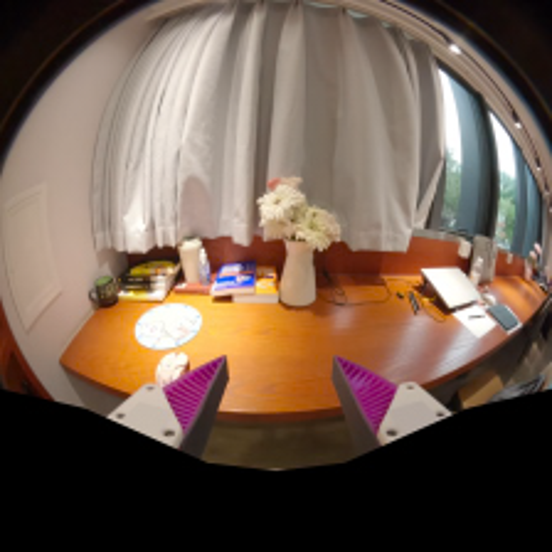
Question: is the wooden desk at pixel (x=272, y=351) further away than 69 cm from cam
Yes or no?
Answer: No.

Question: Checking: how far is the spot at (x=203, y=230) from my camera right now? Answer in cm. A rough figure will do. Reply in plain English.
Answer: 73 cm or so.

Question: distance camera the spot at (x=119, y=168)
Answer in cm. A rough figure will do. Reply in plain English.
Answer: About 49 cm from the camera.

Question: please estimate depth for the spot at (x=154, y=393)
Answer in cm. A rough figure will do. Reply in plain English.
Answer: 9 cm from the camera.

Question: Measured from the camera, is the spot at (x=378, y=121) farther than the spot at (x=316, y=425)? Yes or no?
Answer: No.

Question: Tell me by how much the spot at (x=272, y=284) is farther from the camera than the spot at (x=166, y=215). Answer in cm. A rough figure will do. Reply in plain English.
Answer: My estimate is 14 cm.

Question: Estimate the real-world distance between the wooden desk at pixel (x=272, y=351) and the spot at (x=119, y=168). Answer in cm. A rough figure will do. Reply in plain English.
Answer: ~73 cm

